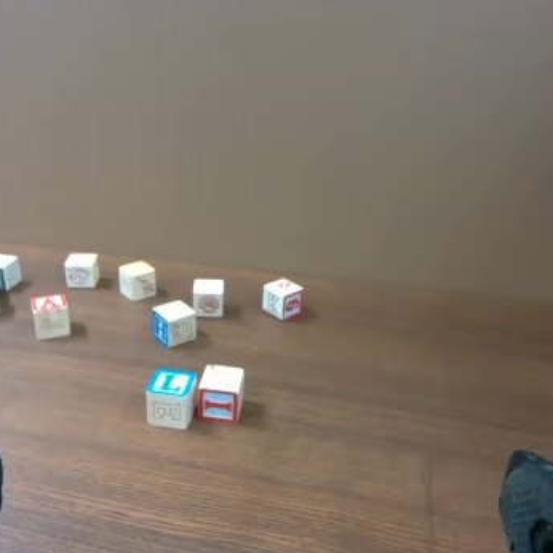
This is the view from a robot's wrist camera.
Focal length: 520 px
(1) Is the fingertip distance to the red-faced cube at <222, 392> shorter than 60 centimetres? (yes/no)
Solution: Yes
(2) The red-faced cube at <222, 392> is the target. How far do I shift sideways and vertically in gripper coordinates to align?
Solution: Left by 2.3 centimetres, down by 15.6 centimetres
